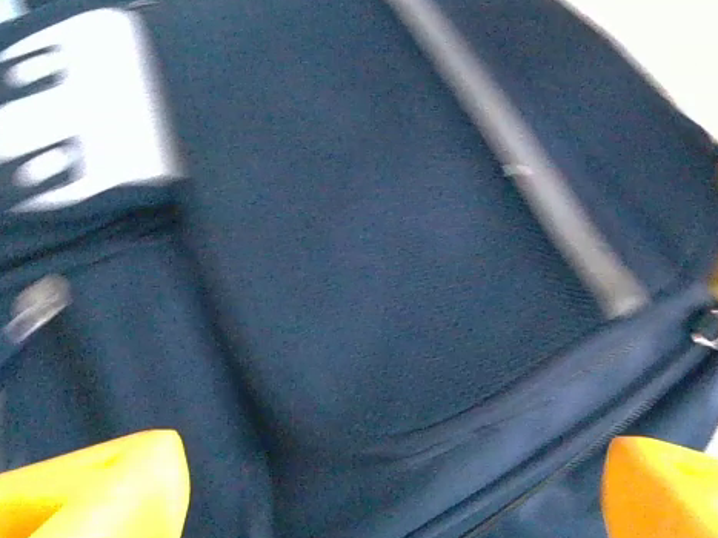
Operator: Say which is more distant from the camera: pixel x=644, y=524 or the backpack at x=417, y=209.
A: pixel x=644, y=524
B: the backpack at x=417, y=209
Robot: B
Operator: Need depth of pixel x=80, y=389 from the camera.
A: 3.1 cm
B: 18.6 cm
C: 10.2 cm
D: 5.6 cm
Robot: B
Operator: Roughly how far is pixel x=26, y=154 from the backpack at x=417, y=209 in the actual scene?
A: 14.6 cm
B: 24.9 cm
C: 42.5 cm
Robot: A
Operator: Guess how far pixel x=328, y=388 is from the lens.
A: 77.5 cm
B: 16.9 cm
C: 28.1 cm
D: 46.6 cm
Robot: B
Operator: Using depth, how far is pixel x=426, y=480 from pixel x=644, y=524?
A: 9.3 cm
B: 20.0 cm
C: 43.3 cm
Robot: A
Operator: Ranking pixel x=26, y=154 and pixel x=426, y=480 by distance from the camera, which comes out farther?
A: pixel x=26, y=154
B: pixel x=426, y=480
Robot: A
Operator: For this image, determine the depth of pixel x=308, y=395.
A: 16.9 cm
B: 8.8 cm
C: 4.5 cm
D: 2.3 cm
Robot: A
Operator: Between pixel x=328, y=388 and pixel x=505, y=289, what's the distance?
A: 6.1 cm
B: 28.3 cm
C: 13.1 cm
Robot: A
